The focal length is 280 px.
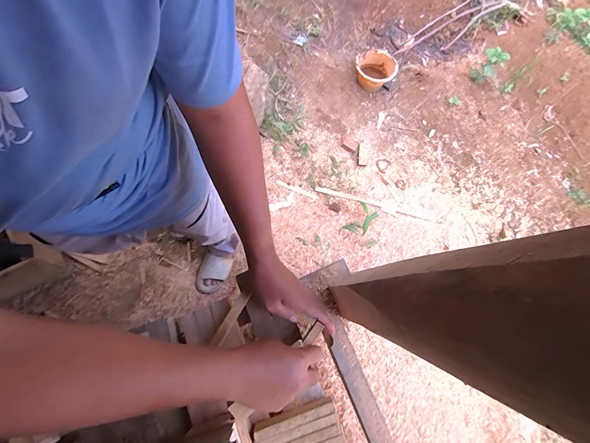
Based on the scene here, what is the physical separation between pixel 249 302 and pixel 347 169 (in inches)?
53.18

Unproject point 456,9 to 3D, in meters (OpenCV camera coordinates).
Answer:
(1.207, -1.584, 2.114)

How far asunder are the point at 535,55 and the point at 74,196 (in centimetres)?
289.7

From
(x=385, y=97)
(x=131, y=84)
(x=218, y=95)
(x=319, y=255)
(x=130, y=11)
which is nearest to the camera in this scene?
(x=130, y=11)

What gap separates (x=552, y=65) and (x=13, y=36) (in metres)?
2.937

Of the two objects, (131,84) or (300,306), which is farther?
(300,306)

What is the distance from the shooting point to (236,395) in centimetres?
36.8

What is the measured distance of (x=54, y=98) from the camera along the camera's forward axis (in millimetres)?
211

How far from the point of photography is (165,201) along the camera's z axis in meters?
0.521

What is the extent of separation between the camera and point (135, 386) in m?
0.274

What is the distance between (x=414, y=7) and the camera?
2.103 meters

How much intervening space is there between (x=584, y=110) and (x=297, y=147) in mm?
1890

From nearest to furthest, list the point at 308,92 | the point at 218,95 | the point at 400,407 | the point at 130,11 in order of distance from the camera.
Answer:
the point at 130,11
the point at 218,95
the point at 400,407
the point at 308,92

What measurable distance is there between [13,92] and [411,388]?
1231mm

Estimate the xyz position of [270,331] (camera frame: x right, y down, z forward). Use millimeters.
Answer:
(-44, 196, 502)

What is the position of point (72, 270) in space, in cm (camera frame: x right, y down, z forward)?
(-90.8, 19.9, 115.2)

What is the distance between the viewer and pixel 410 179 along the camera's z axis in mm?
1806

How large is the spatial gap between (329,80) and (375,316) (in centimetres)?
185.1

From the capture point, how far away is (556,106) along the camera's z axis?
192.2 cm

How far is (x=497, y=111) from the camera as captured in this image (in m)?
1.968

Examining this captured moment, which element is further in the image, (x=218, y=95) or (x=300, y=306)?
(x=300, y=306)

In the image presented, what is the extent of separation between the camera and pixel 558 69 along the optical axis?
6.516ft

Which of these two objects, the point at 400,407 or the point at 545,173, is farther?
the point at 545,173
